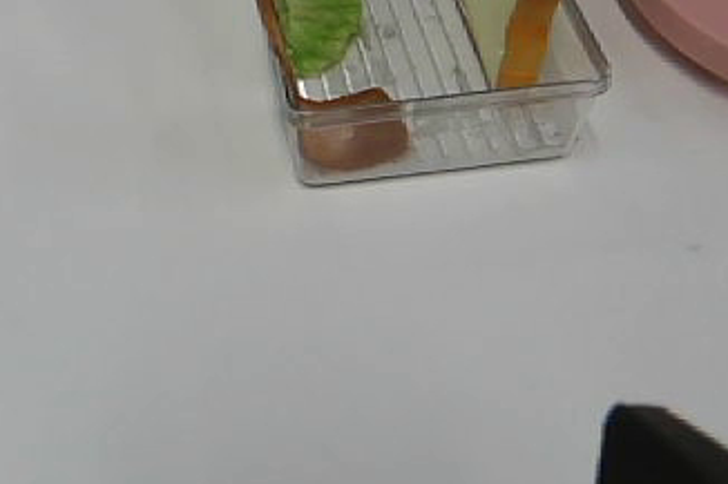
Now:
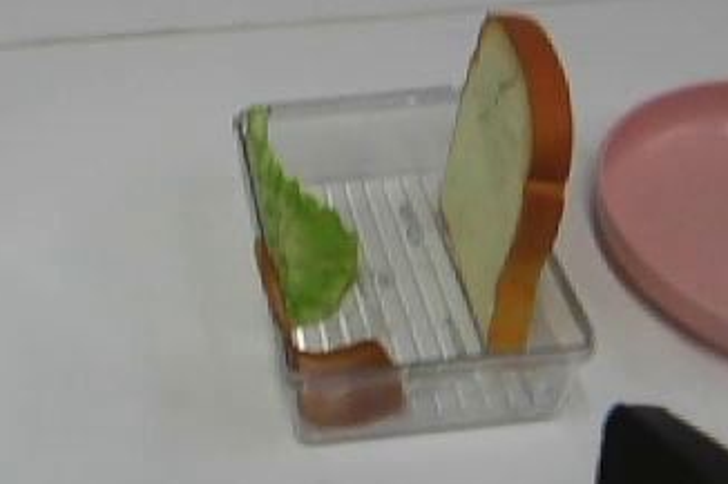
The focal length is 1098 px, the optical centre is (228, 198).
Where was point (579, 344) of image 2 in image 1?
[592, 79]
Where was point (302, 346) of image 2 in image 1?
[304, 94]
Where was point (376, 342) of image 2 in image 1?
[380, 90]
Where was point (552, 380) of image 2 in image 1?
[562, 120]
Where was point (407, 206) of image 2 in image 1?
out of view
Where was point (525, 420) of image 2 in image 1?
[534, 164]
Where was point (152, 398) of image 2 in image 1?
[150, 149]
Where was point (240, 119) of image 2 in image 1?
out of view
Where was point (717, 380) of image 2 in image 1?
out of view
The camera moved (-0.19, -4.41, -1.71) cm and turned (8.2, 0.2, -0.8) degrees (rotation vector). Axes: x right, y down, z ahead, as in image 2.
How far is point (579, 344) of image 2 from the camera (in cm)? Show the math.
Match in image 1: (592, 79)
Lens distortion: small
With the camera's turn undone = (592, 79) rotated by (-8.2, -0.2, 0.8) degrees = (587, 242)
Parallax in y = 242 - 344 = -102 px
Pixels from centre = 242 - 198 = 44 px
Depth = (focal length * move down - pixels from centre * move ahead) / parallax = (1098 * (-4.41) - 44 * (-1.71)) / (-102) = (-4842.18 - (-75.24)) / (-102) = -4766.94 / (-102) = 46.7 cm
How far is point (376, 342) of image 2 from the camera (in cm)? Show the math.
Match in image 1: (380, 90)
Lens distortion: small
With the camera's turn undone = (380, 90) rotated by (-8.2, -0.2, 0.8) degrees = (376, 250)
Parallax in y = 250 - 342 = -92 px
Pixels from centre = 250 - 198 = 52 px
Depth = (focal length * move down - pixels from centre * move ahead) / parallax = (1098 * (-4.41) - 52 * (-1.71)) / (-92) = (-4842.18 - (-88.92)) / (-92) = -4753.26 / (-92) = 51.7 cm
